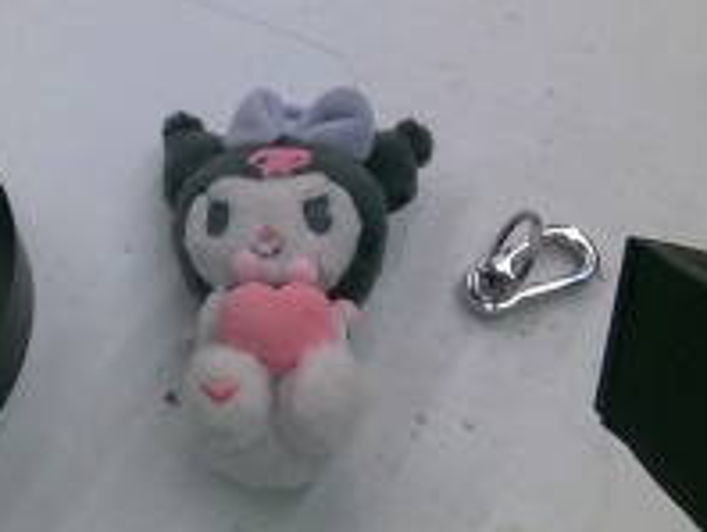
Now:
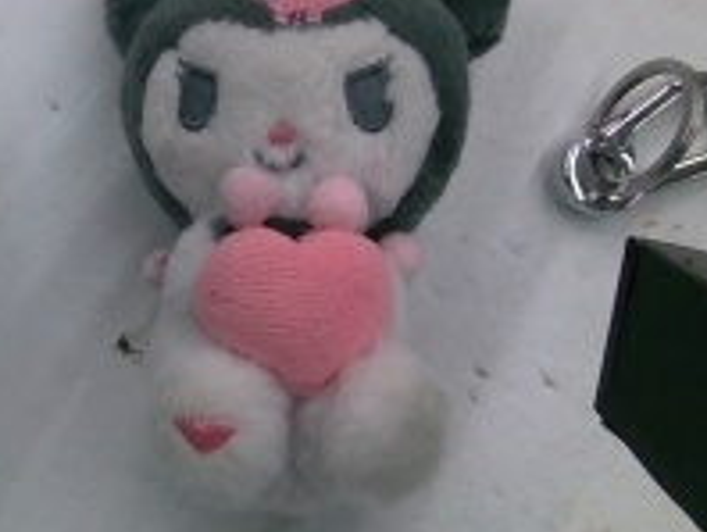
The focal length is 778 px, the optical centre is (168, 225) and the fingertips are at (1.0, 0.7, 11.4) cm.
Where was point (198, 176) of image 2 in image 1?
[217, 262]
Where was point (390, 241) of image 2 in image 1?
[337, 302]
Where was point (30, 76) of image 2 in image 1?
[111, 231]
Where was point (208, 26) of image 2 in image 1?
[224, 179]
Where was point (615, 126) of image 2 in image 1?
[502, 257]
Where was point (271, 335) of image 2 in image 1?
[258, 333]
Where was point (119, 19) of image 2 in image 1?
[171, 187]
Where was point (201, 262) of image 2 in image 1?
[218, 304]
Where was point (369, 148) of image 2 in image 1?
[318, 242]
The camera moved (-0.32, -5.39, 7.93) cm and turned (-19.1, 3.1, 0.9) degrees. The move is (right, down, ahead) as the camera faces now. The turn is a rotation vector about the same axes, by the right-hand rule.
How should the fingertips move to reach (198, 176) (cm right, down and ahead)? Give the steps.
Match in image 1: (217, 262)
Lens distortion: small
With the camera's turn undone = (217, 262) rotated by (19.1, -3.1, -0.9) degrees = (174, -4)
Shift in y = -4 - 176 = -180 px
Pixels from centre = -4 - 225 = -229 px
Depth = (focal length * move down - pixels from centre * move ahead) / shift = (778 * (-5.39) - (-229) * 7.93) / (-180) = (-4193.42 - (-1815.97)) / (-180) = -2377.45 / (-180) = 13.2 cm
Right of the camera = (x - centre x) * depth / focal length = (198 - 168) * 13.2 / 778 = 0.5 cm
Down from the camera = (y - centre y) * depth / focal length = (176 - 225) * 13.2 / 778 = -0.8 cm
Offset = (right, down, depth) - fingertips = (0.5, -0.8, 13.2) - (1.0, 0.7, 11.4) = (-0.5, -1.5, 1.8) cm
Would closing now pinch that exact spot? no
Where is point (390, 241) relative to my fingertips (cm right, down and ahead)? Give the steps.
Match in image 1: (337, 302)
Lens distortion: small
With the camera's turn undone = (337, 302) rotated by (19.1, -3.1, -0.9) degrees = (296, 37)
Shift in y = 37 - 241 = -204 px
Pixels from centre = 37 - 225 = -188 px
Depth = (focal length * move down - pixels from centre * move ahead) / shift = (778 * (-5.39) - (-188) * 7.93) / (-204) = (-4193.42 - (-1490.84)) / (-204) = -2702.58 / (-204) = 13.2 cm
Right of the camera = (x - centre x) * depth / focal length = (390 - 168) * 13.2 / 778 = 3.8 cm
Down from the camera = (y - centre y) * depth / focal length = (241 - 225) * 13.2 / 778 = 0.3 cm
Offset = (right, down, depth) - fingertips = (3.8, 0.3, 13.2) - (1.0, 0.7, 11.4) = (2.8, -0.4, 1.8) cm
Would closing now pinch that exact spot? no
